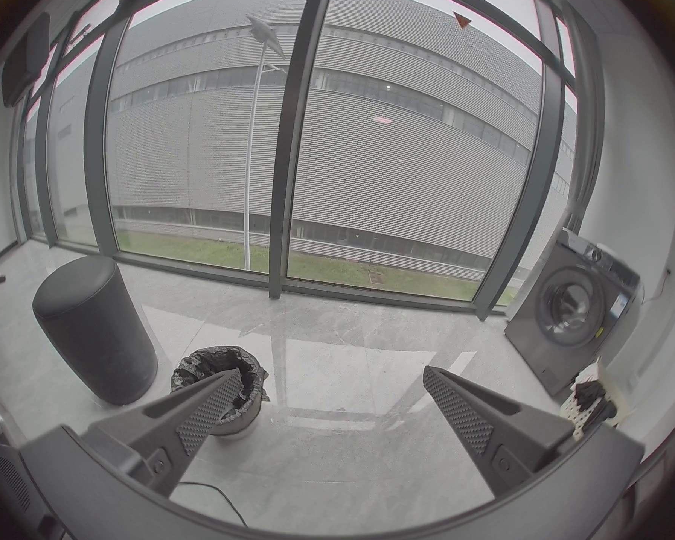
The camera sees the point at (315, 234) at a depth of 1.02 m.
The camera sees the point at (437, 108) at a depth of 0.72 m.
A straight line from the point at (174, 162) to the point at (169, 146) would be 0.10 m long.
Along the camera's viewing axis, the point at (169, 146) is 0.73 m out.
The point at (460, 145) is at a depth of 0.81 m.
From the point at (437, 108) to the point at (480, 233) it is 0.77 m.
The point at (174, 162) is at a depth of 0.77 m.
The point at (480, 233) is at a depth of 1.06 m.
